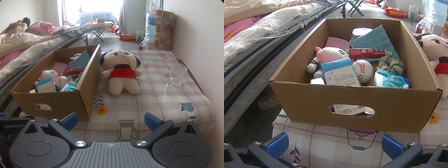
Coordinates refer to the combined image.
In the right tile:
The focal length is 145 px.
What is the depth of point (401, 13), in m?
1.98
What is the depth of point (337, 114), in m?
0.25
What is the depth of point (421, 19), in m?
1.75
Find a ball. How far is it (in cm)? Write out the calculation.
Position in the image: (363, 70)
Endpoints: (358, 59), (369, 80)
Size in the image = √((369 - 358)² + (80 - 59)²) = 24 px
True size ≈ 5.4 cm
Depth = focal length · true size / size in the image = 145 · 5.4 / 24 = 32.6 cm
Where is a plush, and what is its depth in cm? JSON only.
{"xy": [329, 54], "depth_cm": 33.8}
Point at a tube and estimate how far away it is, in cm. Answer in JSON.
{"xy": [369, 52], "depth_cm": 41.2}
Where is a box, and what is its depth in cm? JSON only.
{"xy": [354, 104], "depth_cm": 22.0}
